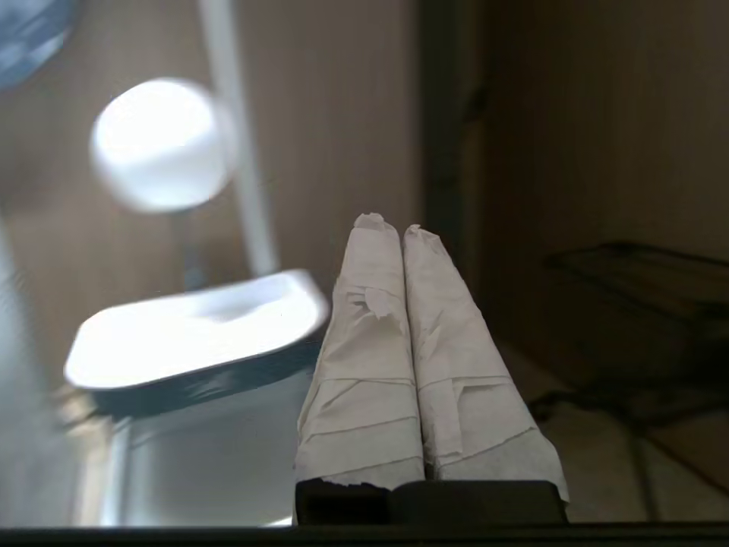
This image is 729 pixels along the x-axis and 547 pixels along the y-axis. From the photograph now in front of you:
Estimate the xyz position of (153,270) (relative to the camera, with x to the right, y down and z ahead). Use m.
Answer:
(-0.428, -0.007, 0.999)

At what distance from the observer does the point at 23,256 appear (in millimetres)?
897

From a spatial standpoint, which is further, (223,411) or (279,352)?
(223,411)

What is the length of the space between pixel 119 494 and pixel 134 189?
1.467ft

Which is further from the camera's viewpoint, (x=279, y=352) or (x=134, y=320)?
(x=134, y=320)

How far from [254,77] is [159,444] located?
2.289 ft

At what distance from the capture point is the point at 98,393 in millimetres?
586

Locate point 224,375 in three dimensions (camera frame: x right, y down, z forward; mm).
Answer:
(-178, 130, 625)

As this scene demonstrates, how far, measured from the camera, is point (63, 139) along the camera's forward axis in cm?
86.7

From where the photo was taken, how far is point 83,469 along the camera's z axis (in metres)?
0.80

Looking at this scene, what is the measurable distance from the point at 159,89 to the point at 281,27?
0.37 metres

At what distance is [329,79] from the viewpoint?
1.03 meters

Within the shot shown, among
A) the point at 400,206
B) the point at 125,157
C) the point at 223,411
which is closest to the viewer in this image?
the point at 125,157

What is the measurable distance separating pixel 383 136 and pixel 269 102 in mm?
269

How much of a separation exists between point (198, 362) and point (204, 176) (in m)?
0.29

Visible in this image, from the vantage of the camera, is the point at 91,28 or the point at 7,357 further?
the point at 91,28

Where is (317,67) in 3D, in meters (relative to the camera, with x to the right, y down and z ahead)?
(-0.095, -0.422, 1.010)

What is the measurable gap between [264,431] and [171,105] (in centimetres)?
55.2

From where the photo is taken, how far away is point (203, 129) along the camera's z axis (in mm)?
725

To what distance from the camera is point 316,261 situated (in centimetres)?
113.1

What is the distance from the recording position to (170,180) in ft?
2.41

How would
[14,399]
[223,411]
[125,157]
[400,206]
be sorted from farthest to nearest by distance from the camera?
[400,206] → [223,411] → [125,157] → [14,399]

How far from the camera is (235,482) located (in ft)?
2.50
